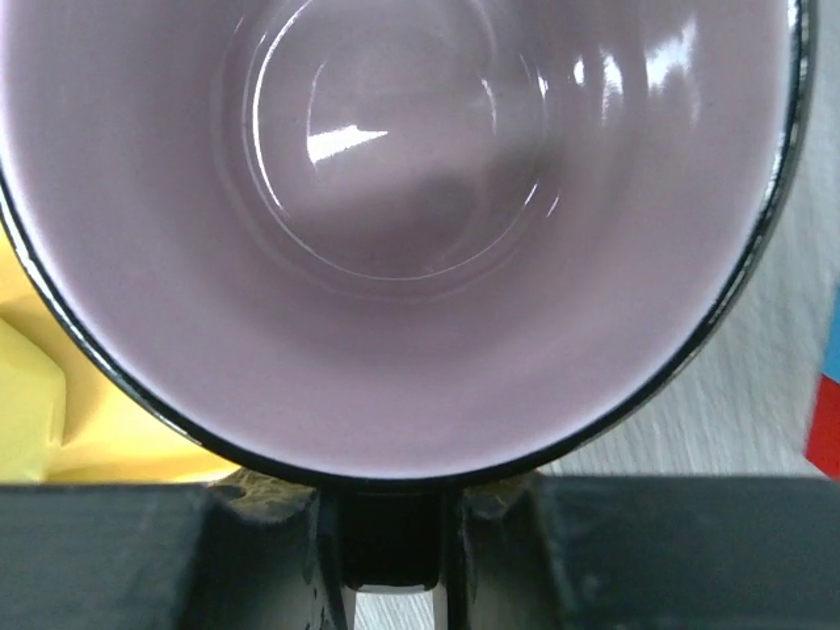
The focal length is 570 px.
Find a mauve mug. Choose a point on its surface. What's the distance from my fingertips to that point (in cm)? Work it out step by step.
Where the fingertips would meet: pixel (393, 391), depth ≈ 14.9 cm
Mauve mug: pixel (390, 217), depth ≈ 14.4 cm
Ahead = object depth - fingertip depth = 14.4 - 14.9 = -0.5 cm
Right of the fingertips ≈ -0.1 cm
Down from the fingertips ≈ -4.5 cm
Straight-line distance = √(ahead² + right² + down²) = √((-0.5)² + (-0.1)² + (-4.5)²) = 4.5 cm
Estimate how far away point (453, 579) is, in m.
0.087
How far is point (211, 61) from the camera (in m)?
0.111
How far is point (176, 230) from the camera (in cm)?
9.4
